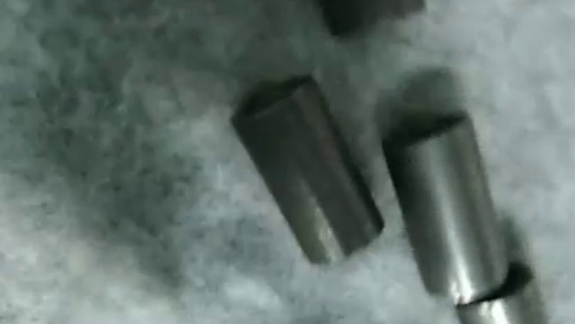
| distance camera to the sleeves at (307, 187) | 125 millimetres. |
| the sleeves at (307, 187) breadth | 17 millimetres. |
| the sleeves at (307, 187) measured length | 38 millimetres. |
